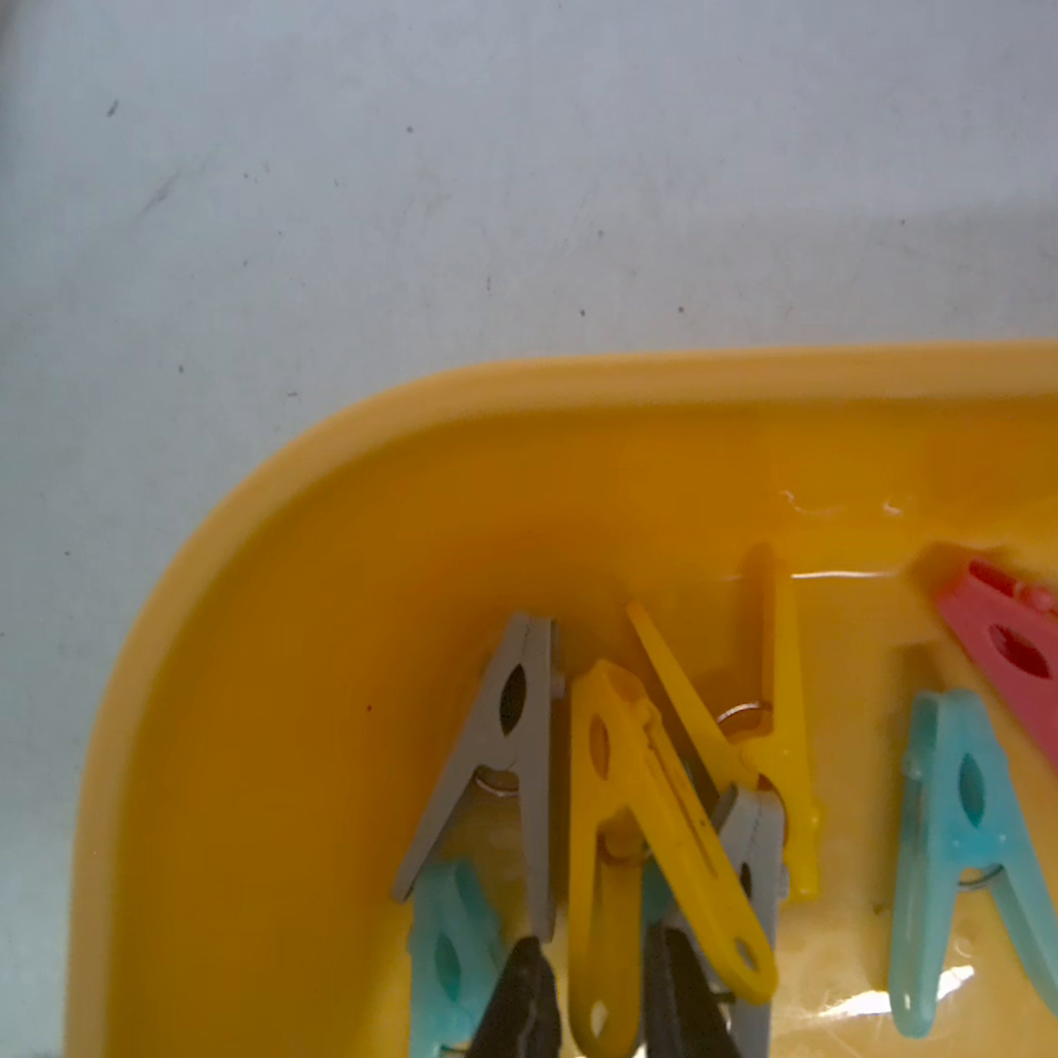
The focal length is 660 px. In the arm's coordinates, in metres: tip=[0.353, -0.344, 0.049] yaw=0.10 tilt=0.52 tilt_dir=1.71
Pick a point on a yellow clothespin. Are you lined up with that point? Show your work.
Yellow clothespin: at (614, 812)
Going straight down, the gripper lands at: (577, 957)
Offset right in the picture ≈ 0.006 m
Offset up in the picture ≈ 0.017 m
Picture right, in the arm's axes = (cos(yaw), sin(yaw)) = (cos(0.10), sin(0.10)) = (0.995, 0.100)
Picture up, in the arm's axes = (-sin(yaw), cos(yaw)) = (-0.100, 0.995)
Move = offset right * picture right + offset up * picture up = 0.006 * (0.995, 0.100) + 0.017 * (-0.100, 0.995) = (0.004, 0.018) m
Goal = tip + move = (0.353, -0.344) + (0.004, 0.018) = (0.357, -0.326) m
Distance to move = sqrt(0.004^2 + 0.018^2) = 0.018 m
Lined up (within 0.02 m)? 0.018 < 0.02, so yes
